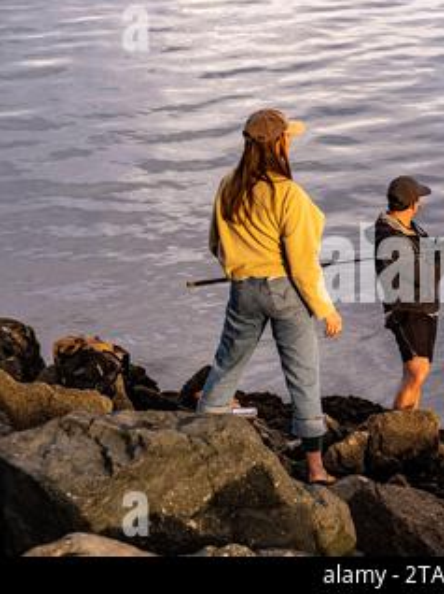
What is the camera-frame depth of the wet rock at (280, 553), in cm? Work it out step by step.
Edges: (256, 552), (310, 553)
Real size across the view ≈ 23.1 cm
Size in the image = √((310 - 256)² + (553 - 552)²) = 54 px
Focal length ≈ 1360 px
Distance from the camera = focal length × real size / size in the image = 1360 × 23.1 / 54 = 581.8 cm
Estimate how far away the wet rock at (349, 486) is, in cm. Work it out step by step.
Edges: (338, 497), (363, 476)
Real size across the view ≈ 15.7 cm
Size in the image = √((363 - 338)² + (497 - 476)²) = 33 px
Distance from the camera = focal length × real size / size in the image = 1360 × 15.7 / 33 = 647.0 cm
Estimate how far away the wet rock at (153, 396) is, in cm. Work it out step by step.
Edges: (129, 398), (179, 398)
Real size across the view ≈ 33.0 cm
Size in the image = 179 - 129 = 50 px
Distance from the camera = focal length × real size / size in the image = 1360 × 33.0 / 50 = 897.6 cm
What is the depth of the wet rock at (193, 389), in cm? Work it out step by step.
Edges: (207, 364), (189, 409)
Real size across the view ≈ 32.9 cm
Size in the image = √((207 - 189)² + (409 - 364)²) = 48 px
Distance from the camera = focal length × real size / size in the image = 1360 × 32.9 / 48 = 932.2 cm
